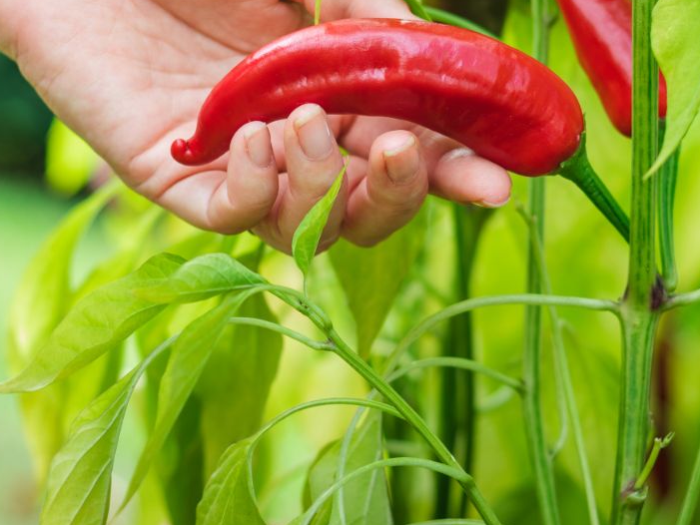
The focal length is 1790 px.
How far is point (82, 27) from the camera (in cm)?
64.9
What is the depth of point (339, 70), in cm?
56.5
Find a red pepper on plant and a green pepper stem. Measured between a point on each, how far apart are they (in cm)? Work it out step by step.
Red pepper on plant: at (401, 88), depth ~ 56.3 cm
Green pepper stem: at (594, 188), depth ~ 57.1 cm
Offset in the image plane ~ 6.9 cm
Depth offset = 57.1 - 56.3 = 0.8 cm
Total distance = sqrt(offset in the image plane**2 + depth offset**2) = sqrt(6.9**2 + 0.8**2) = 6.9 cm
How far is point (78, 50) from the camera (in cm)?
64.6
